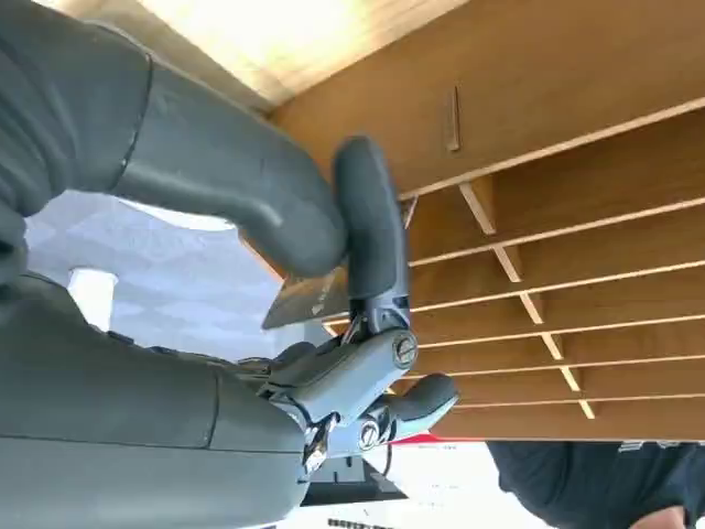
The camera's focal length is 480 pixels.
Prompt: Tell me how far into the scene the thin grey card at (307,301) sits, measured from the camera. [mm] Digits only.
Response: 163

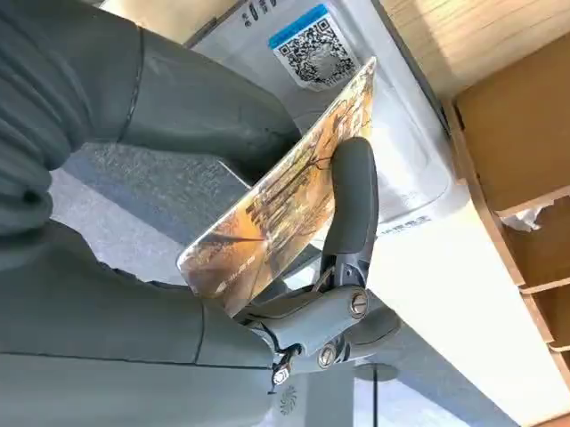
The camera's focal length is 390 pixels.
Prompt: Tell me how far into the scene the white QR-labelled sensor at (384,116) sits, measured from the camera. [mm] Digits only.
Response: 139

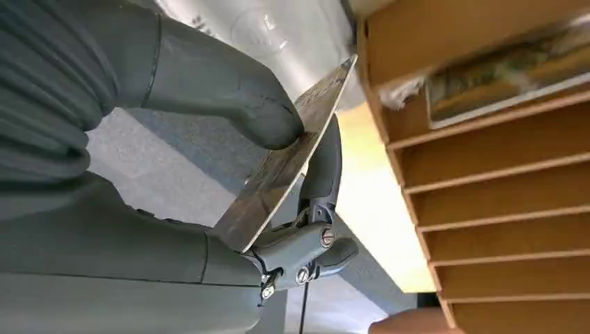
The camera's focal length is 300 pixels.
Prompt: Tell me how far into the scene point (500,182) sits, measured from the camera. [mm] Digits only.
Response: 149

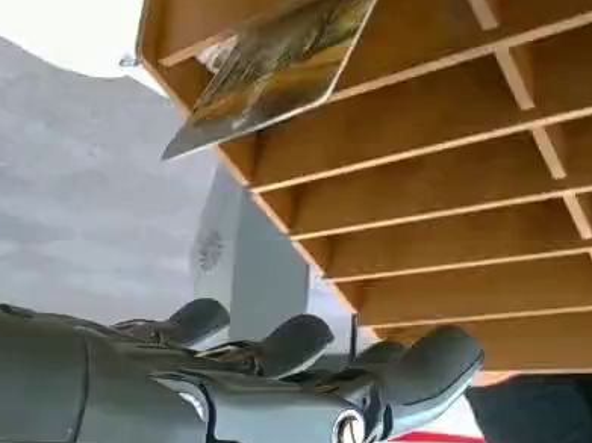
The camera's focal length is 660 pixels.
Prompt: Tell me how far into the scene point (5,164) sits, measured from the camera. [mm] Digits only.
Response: 2461

